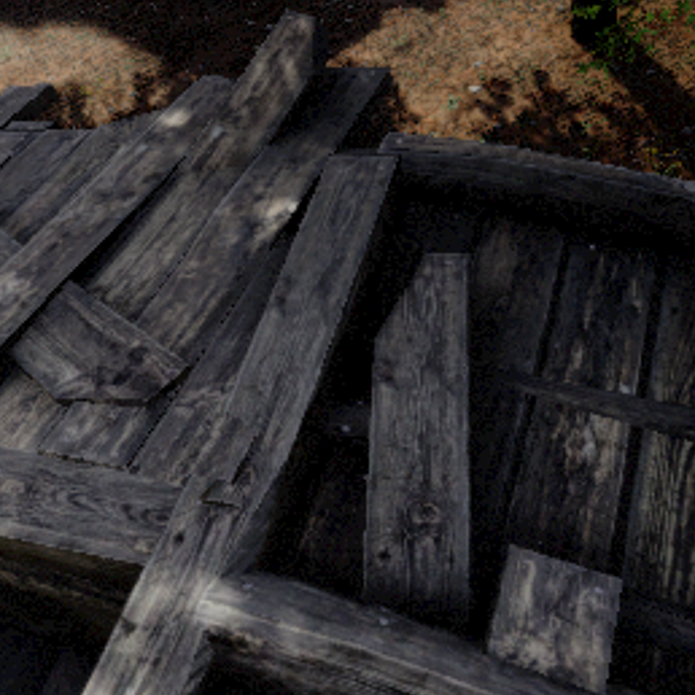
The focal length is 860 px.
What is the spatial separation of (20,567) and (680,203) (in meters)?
3.39

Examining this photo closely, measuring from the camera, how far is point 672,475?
11.2 ft

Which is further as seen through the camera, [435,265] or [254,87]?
[254,87]

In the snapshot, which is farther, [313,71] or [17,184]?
[17,184]

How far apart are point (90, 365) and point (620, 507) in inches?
93.6

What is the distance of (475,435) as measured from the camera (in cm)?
356

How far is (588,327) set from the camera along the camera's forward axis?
12.3 feet

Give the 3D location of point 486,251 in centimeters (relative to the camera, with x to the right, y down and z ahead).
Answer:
(65, -47, 401)

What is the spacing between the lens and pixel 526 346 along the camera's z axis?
3741 mm

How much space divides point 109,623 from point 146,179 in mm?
2639

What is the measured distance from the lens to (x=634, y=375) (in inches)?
143

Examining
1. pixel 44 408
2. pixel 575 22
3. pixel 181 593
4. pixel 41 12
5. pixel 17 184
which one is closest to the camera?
pixel 181 593

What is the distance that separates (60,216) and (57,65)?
843cm

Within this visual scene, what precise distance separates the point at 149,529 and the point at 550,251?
211 centimetres

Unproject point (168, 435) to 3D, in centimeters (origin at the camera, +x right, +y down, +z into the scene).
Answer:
(-73, 33, 363)

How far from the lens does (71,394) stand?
3947 millimetres

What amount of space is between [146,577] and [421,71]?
8283 mm

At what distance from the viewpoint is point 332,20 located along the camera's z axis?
11.3 metres

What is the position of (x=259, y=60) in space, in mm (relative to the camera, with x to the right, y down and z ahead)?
(-567, -1876, 5376)

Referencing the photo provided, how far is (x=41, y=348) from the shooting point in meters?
4.23

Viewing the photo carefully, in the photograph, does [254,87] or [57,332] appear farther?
[254,87]

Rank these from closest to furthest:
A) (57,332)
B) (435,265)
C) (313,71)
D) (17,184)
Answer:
1. (435,265)
2. (57,332)
3. (313,71)
4. (17,184)

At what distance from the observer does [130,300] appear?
442 cm
